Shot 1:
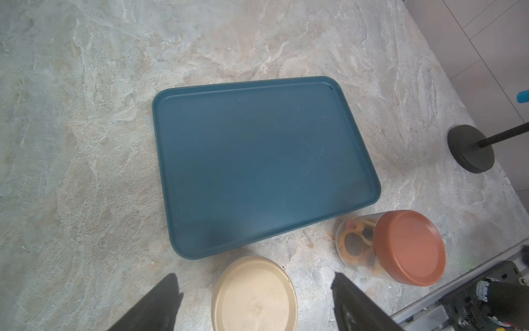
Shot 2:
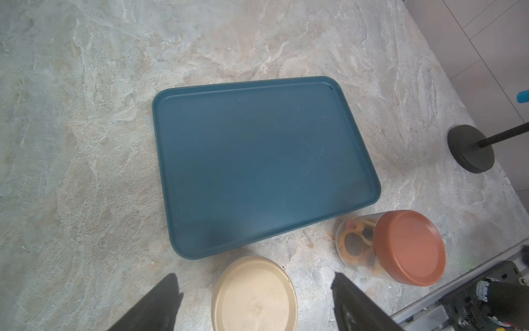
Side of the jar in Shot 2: right.
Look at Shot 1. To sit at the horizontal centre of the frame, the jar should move left.
